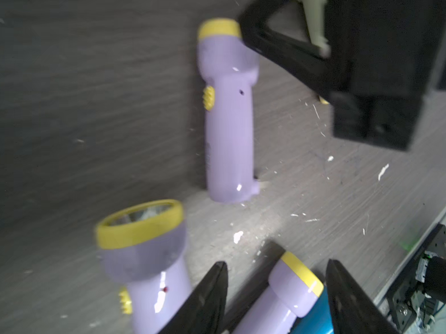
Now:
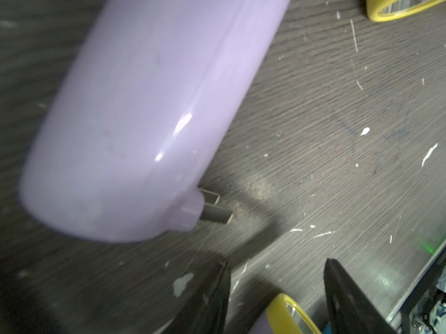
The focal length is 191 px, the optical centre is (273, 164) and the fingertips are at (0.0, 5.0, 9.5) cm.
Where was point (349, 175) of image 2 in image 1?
[324, 184]
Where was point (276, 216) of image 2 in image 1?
[282, 205]
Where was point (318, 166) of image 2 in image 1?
[304, 178]
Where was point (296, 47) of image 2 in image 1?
[286, 121]
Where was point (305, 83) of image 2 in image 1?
[292, 136]
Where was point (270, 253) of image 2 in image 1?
[280, 227]
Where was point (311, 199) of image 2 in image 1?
[301, 197]
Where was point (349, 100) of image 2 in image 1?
[318, 142]
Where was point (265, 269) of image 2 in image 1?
[278, 237]
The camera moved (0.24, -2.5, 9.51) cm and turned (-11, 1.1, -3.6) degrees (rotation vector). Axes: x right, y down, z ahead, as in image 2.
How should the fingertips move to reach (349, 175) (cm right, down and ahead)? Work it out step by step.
Same point in image 1: (324, 184)
Lens distortion: small
With the camera's turn undone = (324, 184) rotated by (11, -1.1, 3.6) degrees = (320, 150)
Disparity in x = 320 − 349 = -29 px
Pixels from centre = 320 − 273 = 47 px
Depth = (focal length × move right − pixels from centre × move ahead) / disparity = (191 × 0.24 − 47 × 9.51) / (-29) = (45.84 − 446.97) / (-29) = -401.13 / (-29) = 13.8 cm
Right of the camera = (x − centre x) × depth / focal length = (349 − 273) × 13.8 / 191 = 5.5 cm
Down from the camera = (y − centre y) × depth / focal length = (175 − 164) × 13.8 / 191 = 0.8 cm
Offset = (right, down, depth) − fingertips = (5.5, 0.8, 13.8) − (0.0, 5.0, 9.5) = (5.5, -4.2, 4.3) cm
Between the fingers? no
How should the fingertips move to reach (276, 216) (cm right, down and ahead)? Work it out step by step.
Same point in image 1: (282, 205)
Lens distortion: small
With the camera's turn undone = (282, 205) rotated by (11, -1.1, 3.6) degrees = (277, 168)
Disparity in y = 168 − 216 = -48 px
Pixels from centre = 168 − 164 = 4 px
Depth = (focal length × move down − pixels from centre × move ahead) / disparity = (191 × (-2.5) − 4 × 9.51) / (-48) = (-477.5 − 38.04) / (-48) = -515.54 / (-48) = 10.7 cm
Right of the camera ≈ 0.1 cm
Down from the camera ≈ 2.8 cm
Offset = (right, down, depth) − fingertips = (0.1, 2.8, 10.7) − (0.0, 5.0, 9.5) = (0.1, -2.2, 1.2) cm
Between the fingers? no
